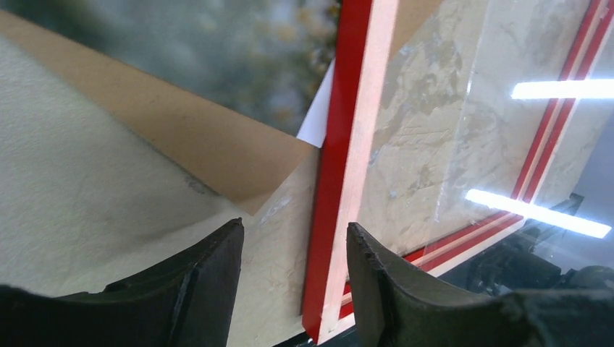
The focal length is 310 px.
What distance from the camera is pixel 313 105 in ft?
0.522

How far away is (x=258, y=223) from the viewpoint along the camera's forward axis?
174 millimetres

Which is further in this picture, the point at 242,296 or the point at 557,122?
the point at 557,122

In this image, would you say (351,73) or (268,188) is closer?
(351,73)

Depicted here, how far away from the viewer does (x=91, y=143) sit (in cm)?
11.4

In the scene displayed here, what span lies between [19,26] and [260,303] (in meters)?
0.177

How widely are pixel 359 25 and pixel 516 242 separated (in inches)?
18.46

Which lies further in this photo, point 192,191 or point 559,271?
point 559,271

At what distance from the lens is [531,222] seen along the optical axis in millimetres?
484

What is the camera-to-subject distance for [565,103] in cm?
36.1

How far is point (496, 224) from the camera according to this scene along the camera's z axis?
0.394m

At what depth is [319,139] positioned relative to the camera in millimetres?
169

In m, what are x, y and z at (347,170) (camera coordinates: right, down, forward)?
(0.018, -0.003, 0.161)

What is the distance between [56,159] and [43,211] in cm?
2.1

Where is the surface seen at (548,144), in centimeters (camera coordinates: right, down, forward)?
(28.2, -3.7, 36.7)

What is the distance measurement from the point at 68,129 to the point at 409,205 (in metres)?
0.228

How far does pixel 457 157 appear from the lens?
272 mm

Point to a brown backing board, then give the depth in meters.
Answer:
(181,136), 0.129 meters
